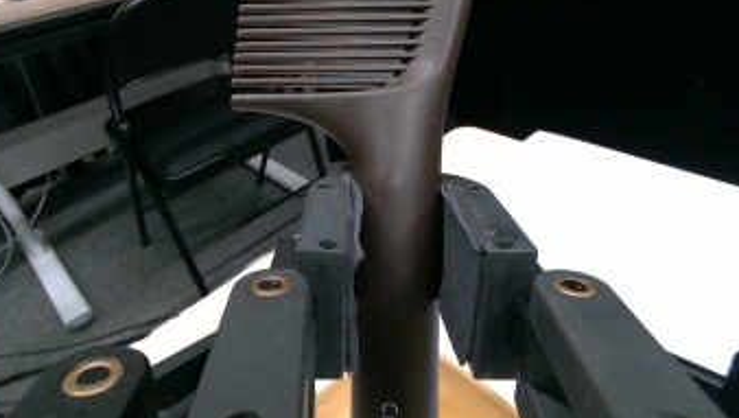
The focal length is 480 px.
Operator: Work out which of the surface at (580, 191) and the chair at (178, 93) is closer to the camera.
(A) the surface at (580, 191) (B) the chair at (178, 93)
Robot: (A) the surface at (580, 191)
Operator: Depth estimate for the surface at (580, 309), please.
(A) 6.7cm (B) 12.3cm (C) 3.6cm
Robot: (A) 6.7cm
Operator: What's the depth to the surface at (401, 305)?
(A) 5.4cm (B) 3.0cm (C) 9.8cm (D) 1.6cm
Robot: (C) 9.8cm
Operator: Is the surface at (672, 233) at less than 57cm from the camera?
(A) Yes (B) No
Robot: (A) Yes
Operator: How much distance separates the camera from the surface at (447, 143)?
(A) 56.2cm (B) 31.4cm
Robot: (A) 56.2cm
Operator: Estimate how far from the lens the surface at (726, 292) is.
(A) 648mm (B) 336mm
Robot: (B) 336mm
